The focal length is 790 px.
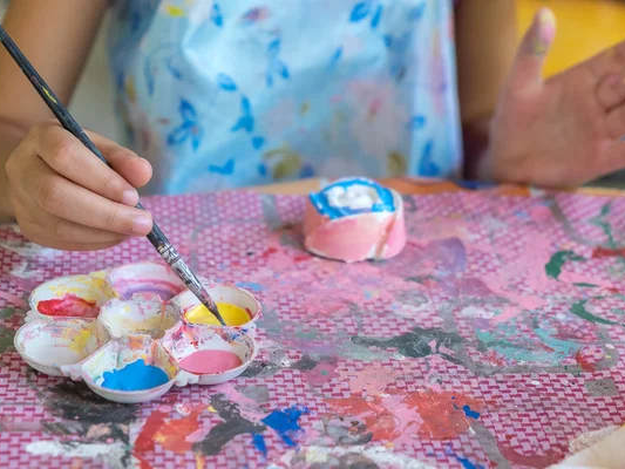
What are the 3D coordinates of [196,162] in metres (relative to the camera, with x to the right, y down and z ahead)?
(-0.14, -0.09, 0.95)

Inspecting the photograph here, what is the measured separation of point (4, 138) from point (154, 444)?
426 mm

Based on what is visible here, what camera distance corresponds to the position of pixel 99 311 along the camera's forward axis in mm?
623

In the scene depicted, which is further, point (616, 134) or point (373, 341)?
point (616, 134)

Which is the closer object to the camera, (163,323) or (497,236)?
(163,323)

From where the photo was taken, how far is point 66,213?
1.96ft

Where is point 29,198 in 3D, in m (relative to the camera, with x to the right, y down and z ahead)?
(-0.22, -0.03, 0.63)

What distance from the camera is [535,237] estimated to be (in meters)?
0.81

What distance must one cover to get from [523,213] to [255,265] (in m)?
0.31

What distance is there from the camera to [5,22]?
33.2 inches

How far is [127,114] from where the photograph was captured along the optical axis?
96 cm

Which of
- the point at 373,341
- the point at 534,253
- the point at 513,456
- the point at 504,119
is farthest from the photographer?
the point at 504,119

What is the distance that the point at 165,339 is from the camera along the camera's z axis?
576 mm

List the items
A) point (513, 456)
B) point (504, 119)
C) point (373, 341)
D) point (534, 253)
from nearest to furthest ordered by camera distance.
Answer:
1. point (513, 456)
2. point (373, 341)
3. point (534, 253)
4. point (504, 119)

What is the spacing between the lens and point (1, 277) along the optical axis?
25.9 inches

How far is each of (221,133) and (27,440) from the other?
1.70 feet

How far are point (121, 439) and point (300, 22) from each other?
565mm

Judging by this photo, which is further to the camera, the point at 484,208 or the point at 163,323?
the point at 484,208

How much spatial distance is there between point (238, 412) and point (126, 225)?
0.53 feet

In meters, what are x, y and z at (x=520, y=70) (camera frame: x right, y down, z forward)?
(0.23, -0.18, 0.89)

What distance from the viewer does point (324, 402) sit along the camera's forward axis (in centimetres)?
56

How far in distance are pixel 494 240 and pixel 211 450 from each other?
407 mm

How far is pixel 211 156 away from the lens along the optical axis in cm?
96
